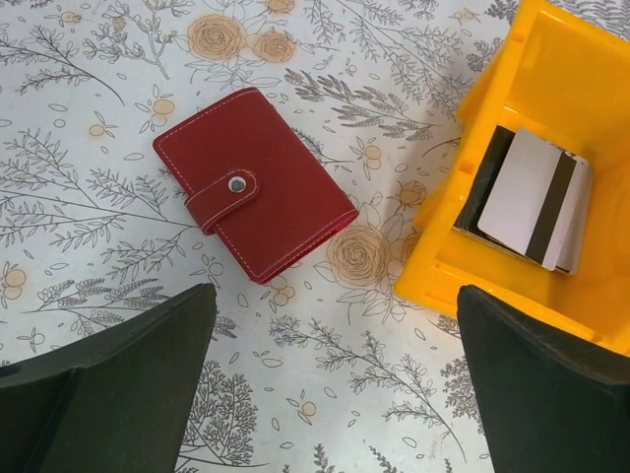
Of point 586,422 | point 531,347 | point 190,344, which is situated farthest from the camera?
point 190,344

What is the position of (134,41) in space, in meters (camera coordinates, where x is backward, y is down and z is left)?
(-0.292, -0.130, 0.120)

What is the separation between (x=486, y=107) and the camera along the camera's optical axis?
20.1 cm

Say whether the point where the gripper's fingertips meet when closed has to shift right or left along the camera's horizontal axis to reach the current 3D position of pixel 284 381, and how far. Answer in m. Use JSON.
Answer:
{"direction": "left", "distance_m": 0.024}

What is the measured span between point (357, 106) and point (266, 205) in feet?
0.34

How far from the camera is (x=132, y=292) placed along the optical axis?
0.24 meters

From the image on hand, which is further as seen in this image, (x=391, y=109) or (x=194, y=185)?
(x=391, y=109)

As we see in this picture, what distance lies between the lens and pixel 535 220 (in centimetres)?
25.7

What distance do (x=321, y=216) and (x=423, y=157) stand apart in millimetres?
90

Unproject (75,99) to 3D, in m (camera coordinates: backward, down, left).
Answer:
(-0.275, -0.086, 0.150)

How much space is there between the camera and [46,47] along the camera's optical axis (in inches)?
11.23

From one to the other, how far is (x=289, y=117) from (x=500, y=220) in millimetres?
151

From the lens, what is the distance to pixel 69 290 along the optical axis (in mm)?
239

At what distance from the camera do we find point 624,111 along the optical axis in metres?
0.25

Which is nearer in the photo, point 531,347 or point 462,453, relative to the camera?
point 531,347

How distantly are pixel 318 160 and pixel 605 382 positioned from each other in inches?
8.96

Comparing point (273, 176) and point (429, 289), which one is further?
point (273, 176)

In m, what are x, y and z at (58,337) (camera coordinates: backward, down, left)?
(-0.232, 0.054, 0.135)

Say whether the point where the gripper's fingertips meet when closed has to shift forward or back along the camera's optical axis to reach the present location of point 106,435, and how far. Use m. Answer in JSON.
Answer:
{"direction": "back", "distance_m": 0.064}

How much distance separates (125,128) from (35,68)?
0.07 metres

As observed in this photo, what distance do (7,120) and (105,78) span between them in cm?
6.2

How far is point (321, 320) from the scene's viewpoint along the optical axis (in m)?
0.24

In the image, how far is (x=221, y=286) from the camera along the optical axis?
24.6 centimetres

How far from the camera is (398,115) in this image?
291mm

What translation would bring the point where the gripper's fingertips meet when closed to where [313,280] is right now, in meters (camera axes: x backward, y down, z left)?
(-0.103, 0.006, 0.009)

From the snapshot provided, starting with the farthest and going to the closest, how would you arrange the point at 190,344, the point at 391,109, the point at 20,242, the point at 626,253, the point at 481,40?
the point at 481,40 → the point at 391,109 → the point at 20,242 → the point at 626,253 → the point at 190,344

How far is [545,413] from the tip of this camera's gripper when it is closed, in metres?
0.08
